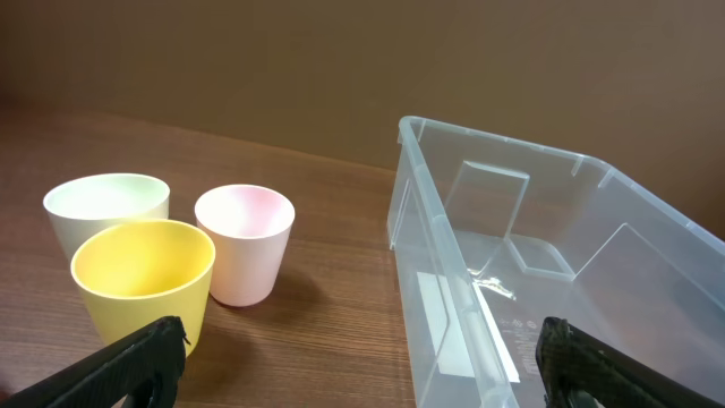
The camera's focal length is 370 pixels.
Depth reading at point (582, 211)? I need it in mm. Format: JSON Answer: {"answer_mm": 487}
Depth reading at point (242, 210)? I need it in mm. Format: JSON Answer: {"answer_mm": 328}
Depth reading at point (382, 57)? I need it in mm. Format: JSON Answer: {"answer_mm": 528}
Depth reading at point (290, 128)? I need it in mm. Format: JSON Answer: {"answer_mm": 580}
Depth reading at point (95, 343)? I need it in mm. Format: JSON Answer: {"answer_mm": 254}
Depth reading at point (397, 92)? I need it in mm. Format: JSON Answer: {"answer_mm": 556}
